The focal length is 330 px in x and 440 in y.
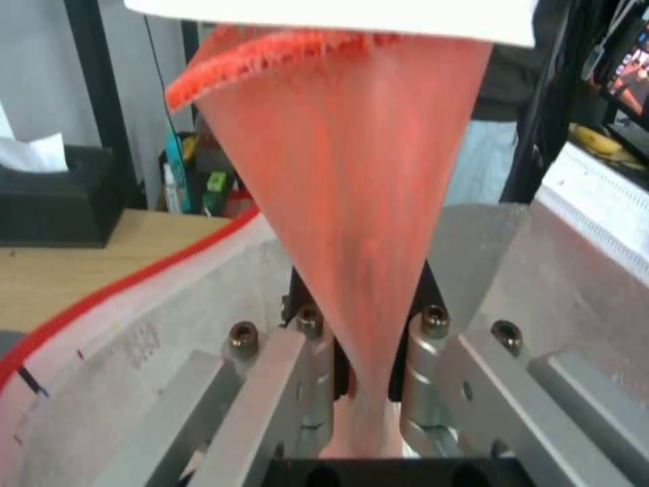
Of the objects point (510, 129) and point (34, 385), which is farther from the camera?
point (510, 129)

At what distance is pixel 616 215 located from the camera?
192mm

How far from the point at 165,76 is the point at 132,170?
0.352 meters

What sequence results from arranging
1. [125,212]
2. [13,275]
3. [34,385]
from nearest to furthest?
[34,385] → [13,275] → [125,212]

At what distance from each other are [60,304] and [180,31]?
819mm

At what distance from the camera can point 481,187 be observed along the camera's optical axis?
32.10 inches

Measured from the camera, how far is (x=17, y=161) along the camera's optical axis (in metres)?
0.544

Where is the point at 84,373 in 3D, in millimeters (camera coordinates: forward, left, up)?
(175, 132, -53)

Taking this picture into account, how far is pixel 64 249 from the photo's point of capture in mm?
571

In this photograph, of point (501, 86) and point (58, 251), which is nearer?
point (58, 251)

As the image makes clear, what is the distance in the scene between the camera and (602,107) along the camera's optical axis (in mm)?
1085

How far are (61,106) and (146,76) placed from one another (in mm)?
305

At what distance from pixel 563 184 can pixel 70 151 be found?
735 mm

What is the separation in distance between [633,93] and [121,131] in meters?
1.431

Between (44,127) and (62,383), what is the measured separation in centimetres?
67.3

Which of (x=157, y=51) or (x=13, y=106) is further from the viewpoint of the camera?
(x=157, y=51)

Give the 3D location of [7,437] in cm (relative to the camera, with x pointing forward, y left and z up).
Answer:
(14.9, 14.8, -6.8)

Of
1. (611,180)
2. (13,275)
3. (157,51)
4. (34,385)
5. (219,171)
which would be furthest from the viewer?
(219,171)

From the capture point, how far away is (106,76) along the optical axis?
26.20 inches

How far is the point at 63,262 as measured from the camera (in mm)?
553

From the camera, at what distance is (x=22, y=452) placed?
0.506 feet

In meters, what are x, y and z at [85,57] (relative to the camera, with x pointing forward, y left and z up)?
(0.636, 0.478, 0.275)

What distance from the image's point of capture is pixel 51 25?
62.3 centimetres
